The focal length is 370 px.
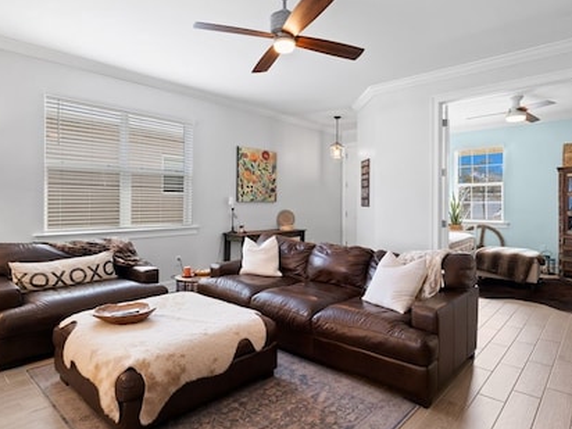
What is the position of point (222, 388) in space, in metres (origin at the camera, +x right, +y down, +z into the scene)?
(-0.40, 1.08, 2.31)

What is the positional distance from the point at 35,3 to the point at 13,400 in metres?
2.90

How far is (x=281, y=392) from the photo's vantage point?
2452 mm

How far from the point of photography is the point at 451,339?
102 inches

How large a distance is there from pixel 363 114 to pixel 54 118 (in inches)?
161

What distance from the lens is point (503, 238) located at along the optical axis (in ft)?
23.1

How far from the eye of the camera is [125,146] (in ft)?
14.7

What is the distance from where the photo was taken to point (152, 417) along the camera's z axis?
1.94 m

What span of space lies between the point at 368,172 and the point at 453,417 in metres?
3.69

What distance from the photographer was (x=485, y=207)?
733 cm

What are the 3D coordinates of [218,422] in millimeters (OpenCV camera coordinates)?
(-386, 1184, 2118)

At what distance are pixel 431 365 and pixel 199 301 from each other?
5.57 feet

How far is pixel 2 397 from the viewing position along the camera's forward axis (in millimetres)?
2344

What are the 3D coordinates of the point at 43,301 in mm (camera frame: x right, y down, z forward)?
(-1930, 692, 2909)

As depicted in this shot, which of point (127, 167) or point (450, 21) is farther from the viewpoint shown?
point (127, 167)

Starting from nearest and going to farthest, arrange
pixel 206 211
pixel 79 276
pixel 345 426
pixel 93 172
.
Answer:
pixel 345 426 → pixel 79 276 → pixel 93 172 → pixel 206 211

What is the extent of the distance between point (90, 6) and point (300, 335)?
310 centimetres

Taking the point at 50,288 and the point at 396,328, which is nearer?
the point at 396,328

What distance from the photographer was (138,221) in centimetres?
466

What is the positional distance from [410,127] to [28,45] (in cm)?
433

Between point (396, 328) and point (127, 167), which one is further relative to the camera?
point (127, 167)

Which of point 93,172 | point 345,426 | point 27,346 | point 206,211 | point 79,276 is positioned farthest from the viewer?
point 206,211

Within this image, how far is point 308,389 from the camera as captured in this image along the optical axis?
8.17 ft
